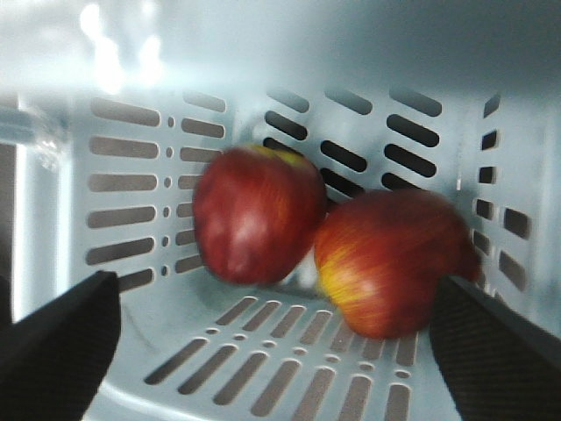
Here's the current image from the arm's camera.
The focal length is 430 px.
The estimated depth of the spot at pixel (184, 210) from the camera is 25.0 cm.
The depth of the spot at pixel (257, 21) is 8.0 cm.
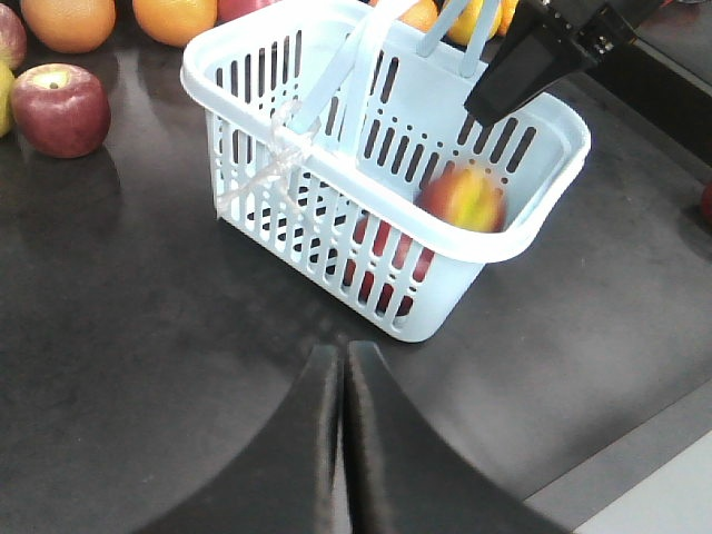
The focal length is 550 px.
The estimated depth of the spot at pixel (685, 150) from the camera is 69.8 cm.
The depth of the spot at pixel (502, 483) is 38.0 cm.
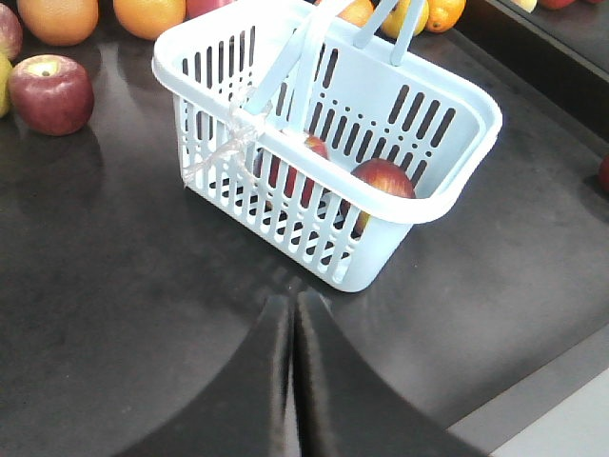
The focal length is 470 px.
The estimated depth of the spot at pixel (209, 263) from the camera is 44.1 cm.
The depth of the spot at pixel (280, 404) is 7.2 cm.
